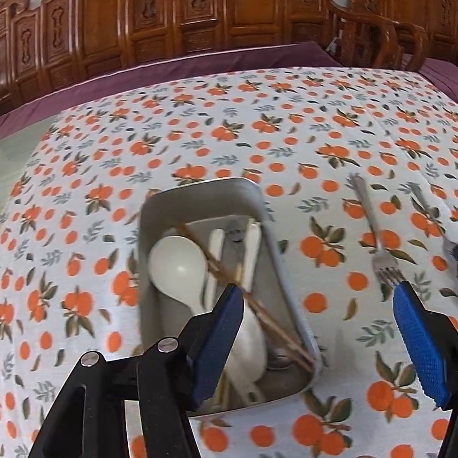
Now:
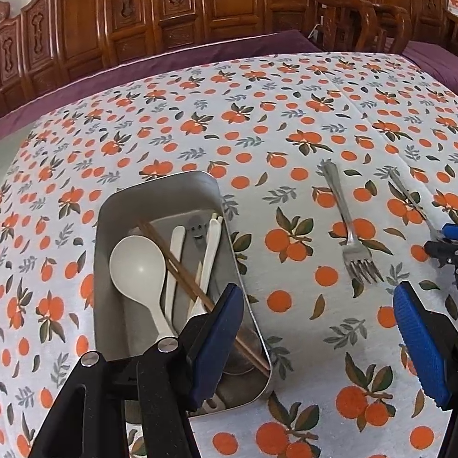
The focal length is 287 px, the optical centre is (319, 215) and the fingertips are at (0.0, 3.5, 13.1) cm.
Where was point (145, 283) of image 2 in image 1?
[185, 283]
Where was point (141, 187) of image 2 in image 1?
[180, 190]
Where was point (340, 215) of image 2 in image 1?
[368, 226]
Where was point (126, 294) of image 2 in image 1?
[166, 293]
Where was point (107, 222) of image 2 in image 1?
[147, 222]
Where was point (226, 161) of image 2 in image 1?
[259, 169]
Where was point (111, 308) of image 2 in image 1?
[150, 306]
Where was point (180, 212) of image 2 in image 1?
[217, 216]
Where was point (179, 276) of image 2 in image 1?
[221, 276]
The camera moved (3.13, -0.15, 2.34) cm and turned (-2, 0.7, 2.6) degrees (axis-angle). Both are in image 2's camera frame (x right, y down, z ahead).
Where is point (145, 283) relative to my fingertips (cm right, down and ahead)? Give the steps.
Same point in image 1: (185, 283)
Lens distortion: too large to triangulate
Depth: about 21.5 cm
Right of the camera: about -15.4 cm
Down from the camera: about 6.1 cm
From the fingertips = (right, down, depth) - fingertips = (-15.4, 6.1, 21.5) - (0.0, 3.5, 13.1) = (-15.4, 2.6, 8.4) cm
Is that point where the fingertips would close? no
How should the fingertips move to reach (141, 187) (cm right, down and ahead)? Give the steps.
Same point in image 1: (180, 190)
Lens distortion: too large to triangulate
Depth: about 23.9 cm
Right of the camera: about -17.3 cm
Down from the camera: about -2.7 cm
From the fingertips = (right, down, depth) - fingertips = (-17.3, -2.7, 23.9) - (0.0, 3.5, 13.1) = (-17.3, -6.2, 10.8) cm
Is that point where the fingertips would close? no
